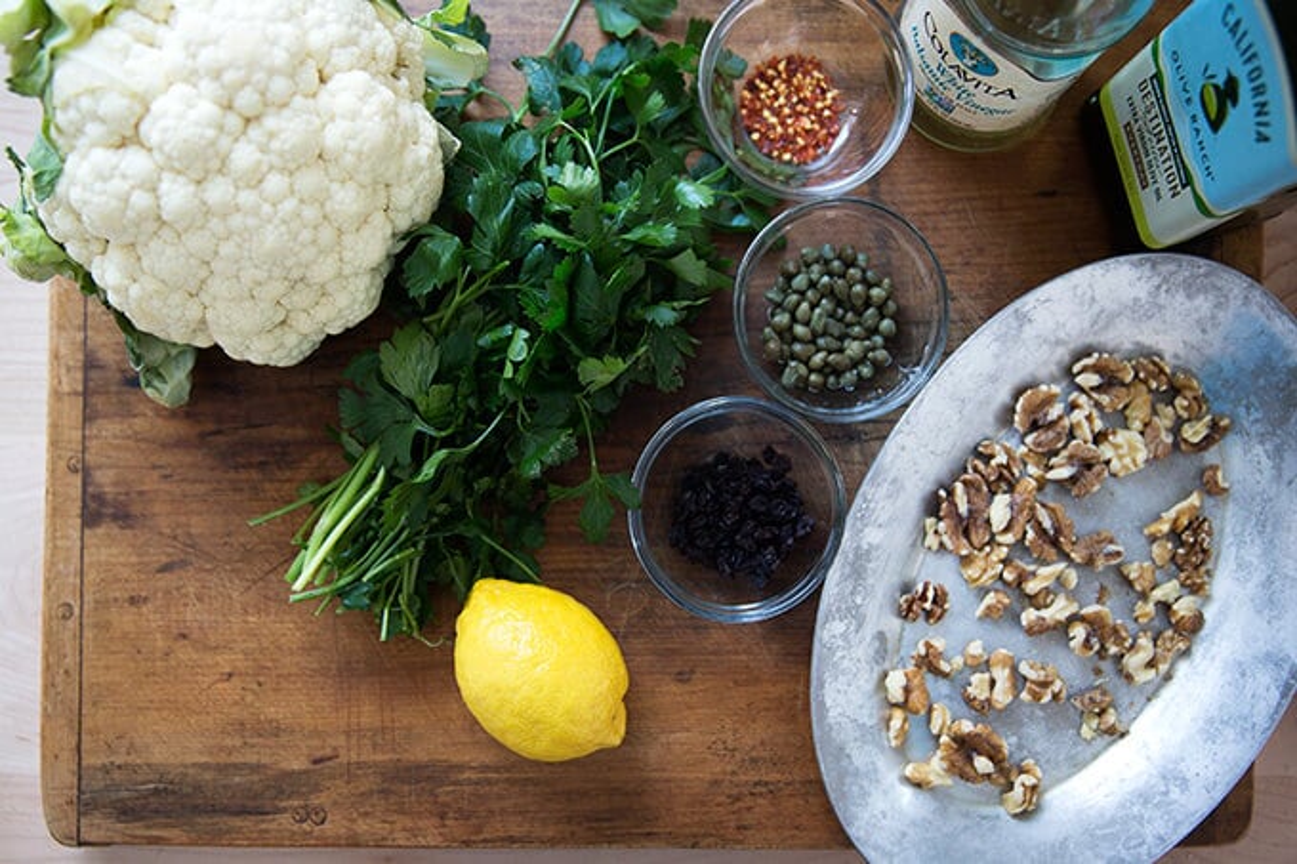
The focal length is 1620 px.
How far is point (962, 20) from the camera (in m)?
0.604
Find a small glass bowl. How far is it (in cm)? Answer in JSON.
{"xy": [742, 443], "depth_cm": 67.6}
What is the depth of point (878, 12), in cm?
66.4
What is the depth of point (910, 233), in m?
0.659
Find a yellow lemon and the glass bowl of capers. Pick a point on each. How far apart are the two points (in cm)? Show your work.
Yellow lemon: pixel (538, 670), depth ~ 60.7 cm
Glass bowl of capers: pixel (840, 309), depth ~ 66.3 cm
Offset across the image ~ 18.4 cm
Depth offset = 66.3 - 60.7 = 5.6 cm
Distance = sqrt(offset across the image**2 + depth offset**2) = sqrt(18.4**2 + 5.6**2) = 19.2 cm
